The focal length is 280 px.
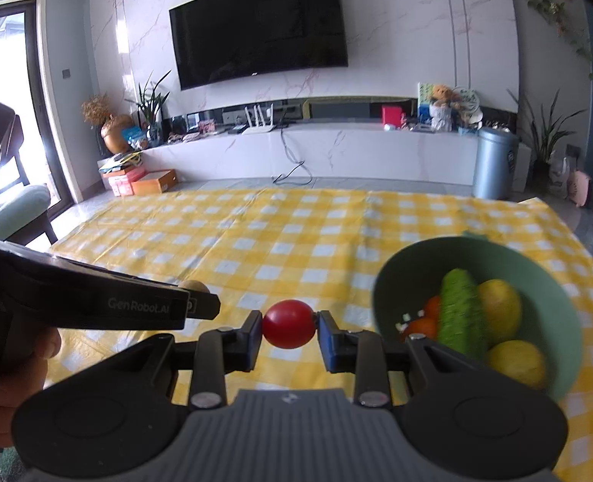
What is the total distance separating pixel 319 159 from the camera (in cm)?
170.9

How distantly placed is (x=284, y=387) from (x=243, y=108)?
6.571 ft

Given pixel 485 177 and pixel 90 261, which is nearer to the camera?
pixel 90 261

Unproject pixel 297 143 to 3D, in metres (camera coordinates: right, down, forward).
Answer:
(0.006, -0.596, 1.690)

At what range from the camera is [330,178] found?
1.73 meters

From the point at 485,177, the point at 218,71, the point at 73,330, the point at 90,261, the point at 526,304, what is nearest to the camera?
the point at 526,304

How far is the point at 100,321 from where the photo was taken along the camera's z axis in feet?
0.24

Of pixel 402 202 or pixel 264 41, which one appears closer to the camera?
pixel 402 202

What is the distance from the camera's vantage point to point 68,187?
209.3cm

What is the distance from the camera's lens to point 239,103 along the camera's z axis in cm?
187.0

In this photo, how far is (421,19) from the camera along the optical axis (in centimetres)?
125.1

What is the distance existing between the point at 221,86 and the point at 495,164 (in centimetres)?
184.7

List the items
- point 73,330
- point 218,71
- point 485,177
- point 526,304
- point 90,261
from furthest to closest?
point 218,71, point 485,177, point 90,261, point 73,330, point 526,304

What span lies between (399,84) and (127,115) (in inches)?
85.71

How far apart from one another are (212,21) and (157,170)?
1.22 meters

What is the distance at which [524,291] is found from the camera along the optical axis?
217 millimetres

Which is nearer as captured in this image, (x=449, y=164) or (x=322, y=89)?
(x=449, y=164)

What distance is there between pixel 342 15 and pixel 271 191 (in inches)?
57.55

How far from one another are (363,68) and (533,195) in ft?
4.49

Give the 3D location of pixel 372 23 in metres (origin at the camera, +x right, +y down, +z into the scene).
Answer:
(0.475, -1.356, 1.353)

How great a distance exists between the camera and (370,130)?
156.6 cm

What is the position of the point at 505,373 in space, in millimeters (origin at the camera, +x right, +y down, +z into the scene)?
(154, 95, 151)

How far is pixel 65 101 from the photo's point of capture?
5.784ft
